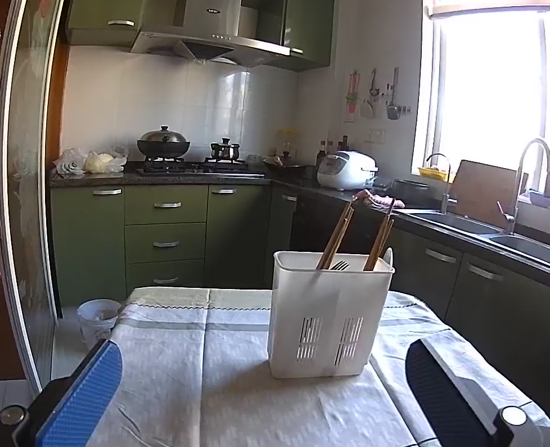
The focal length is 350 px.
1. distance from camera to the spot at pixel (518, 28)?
1239 mm
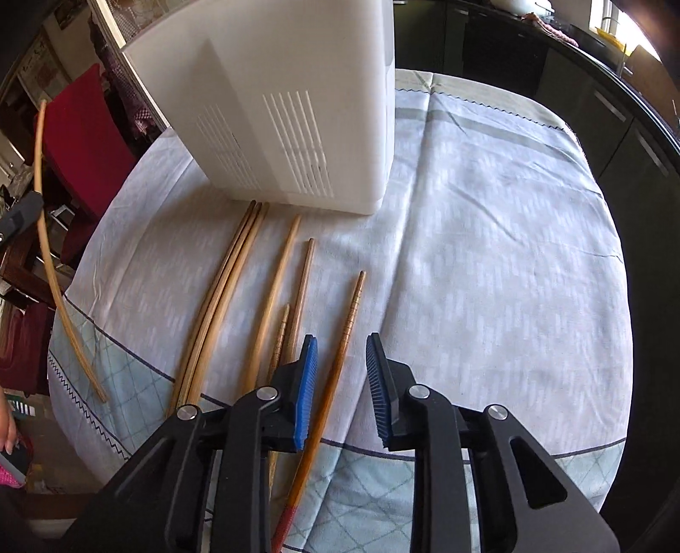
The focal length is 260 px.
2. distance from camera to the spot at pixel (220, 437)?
64 mm
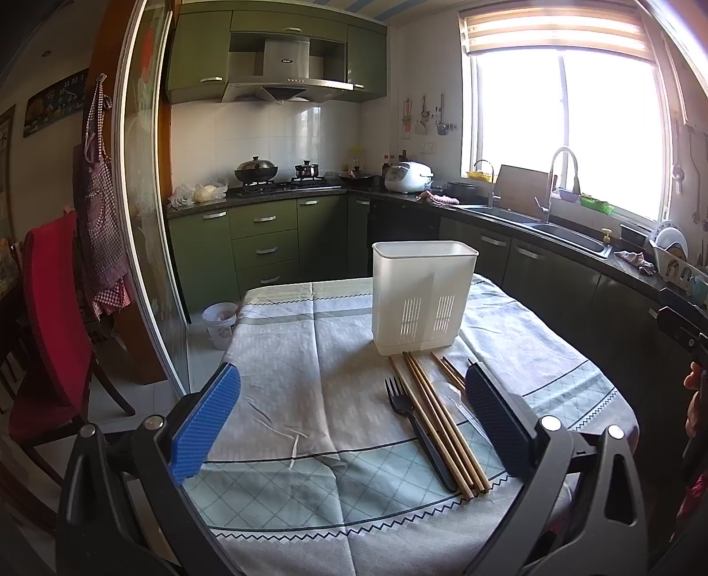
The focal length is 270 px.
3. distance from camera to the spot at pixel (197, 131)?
1586 mm
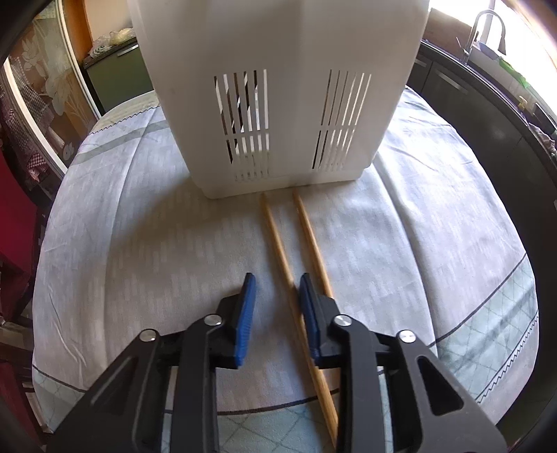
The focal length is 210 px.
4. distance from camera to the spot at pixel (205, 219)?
149 mm
